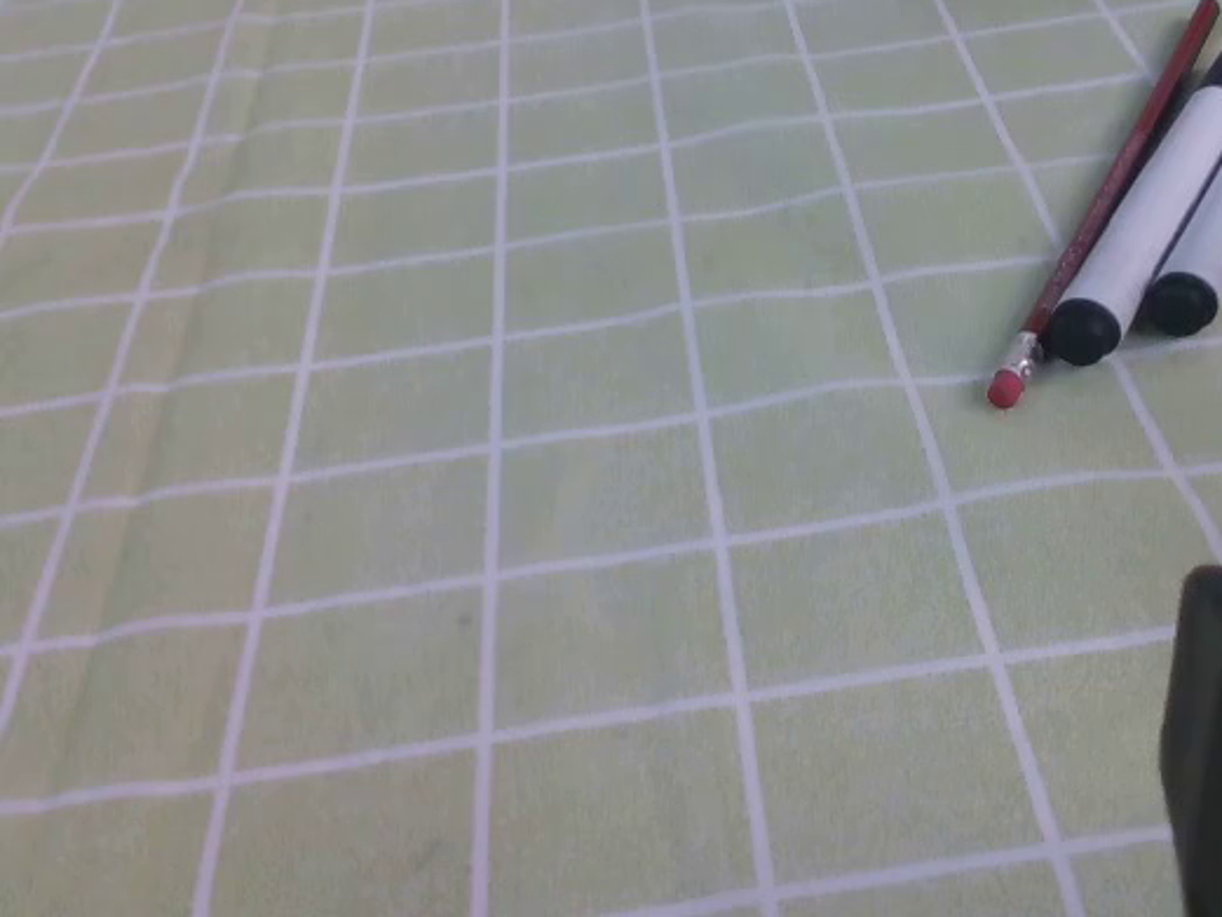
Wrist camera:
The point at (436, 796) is 0.0 inches above the tabletop.
